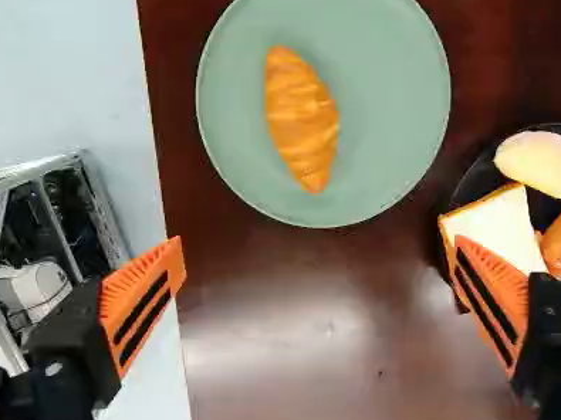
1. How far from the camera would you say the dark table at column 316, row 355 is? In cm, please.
~41.7 cm.
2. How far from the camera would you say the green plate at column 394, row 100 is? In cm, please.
~34.5 cm.
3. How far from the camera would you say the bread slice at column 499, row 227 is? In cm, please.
~37.3 cm.
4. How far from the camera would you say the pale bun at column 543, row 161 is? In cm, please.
~34.9 cm.
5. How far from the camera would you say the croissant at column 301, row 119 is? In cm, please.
~30.2 cm.
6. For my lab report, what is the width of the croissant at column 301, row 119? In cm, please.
~6.7 cm.
